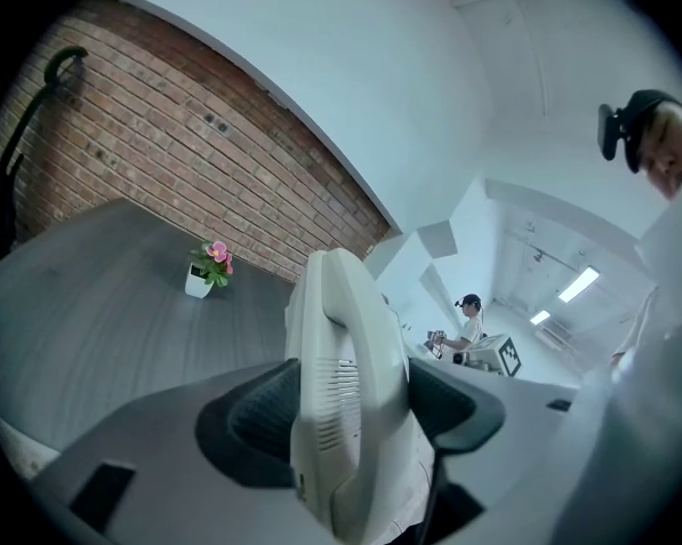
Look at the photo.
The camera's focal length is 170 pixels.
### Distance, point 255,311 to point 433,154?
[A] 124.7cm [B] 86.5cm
A

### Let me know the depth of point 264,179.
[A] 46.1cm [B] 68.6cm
B

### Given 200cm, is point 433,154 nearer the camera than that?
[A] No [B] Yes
B

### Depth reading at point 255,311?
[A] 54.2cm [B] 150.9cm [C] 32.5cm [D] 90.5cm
A

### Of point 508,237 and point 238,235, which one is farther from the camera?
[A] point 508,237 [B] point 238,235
A

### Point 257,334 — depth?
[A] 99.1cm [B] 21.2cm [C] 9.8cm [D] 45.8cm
D

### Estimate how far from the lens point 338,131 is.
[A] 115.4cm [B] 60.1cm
B

